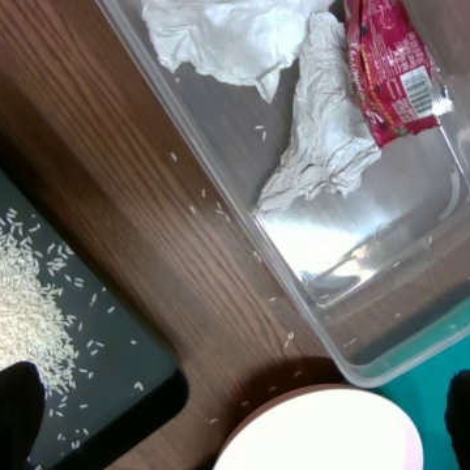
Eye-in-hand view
### To approach the red wrapper from its side facing toward the gripper, should you come in from the right or left, in the camera's view?
left

### If the image centre were the origin and the x-axis pointed left, would the red wrapper's x value be negative or positive?
negative

